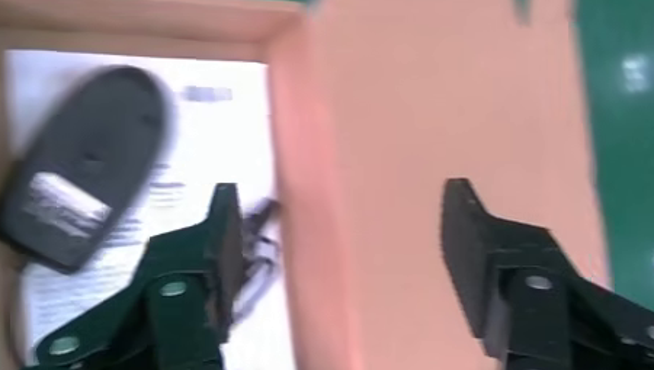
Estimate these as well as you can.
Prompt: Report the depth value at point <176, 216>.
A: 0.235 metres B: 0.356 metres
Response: B

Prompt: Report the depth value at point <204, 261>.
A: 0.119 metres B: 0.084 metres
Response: A

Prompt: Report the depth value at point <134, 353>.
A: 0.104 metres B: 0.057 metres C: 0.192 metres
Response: A

